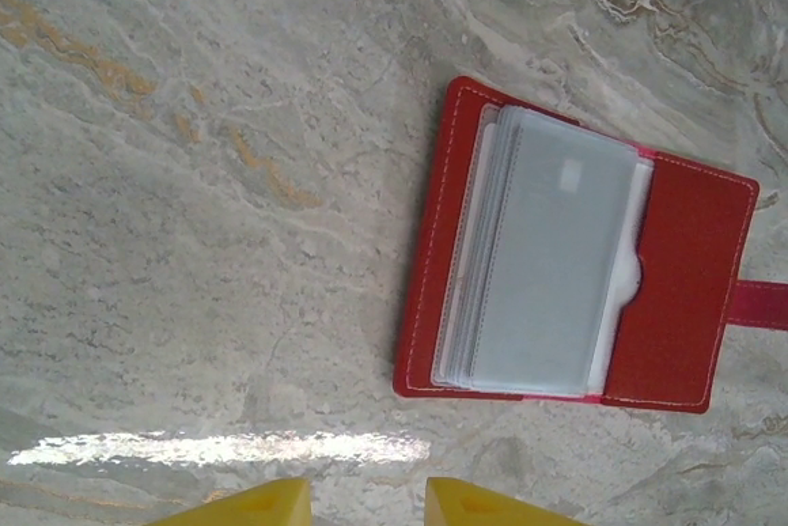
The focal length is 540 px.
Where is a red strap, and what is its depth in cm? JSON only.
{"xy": [764, 303], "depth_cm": 24.0}
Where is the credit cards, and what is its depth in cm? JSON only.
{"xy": [550, 258], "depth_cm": 18.8}
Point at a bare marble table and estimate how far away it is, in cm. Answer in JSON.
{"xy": [163, 252], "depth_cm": 14.7}
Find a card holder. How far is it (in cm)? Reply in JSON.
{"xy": [686, 292], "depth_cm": 22.3}
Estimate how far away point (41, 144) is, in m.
0.13
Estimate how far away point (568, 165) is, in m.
0.18
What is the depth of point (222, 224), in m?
0.15
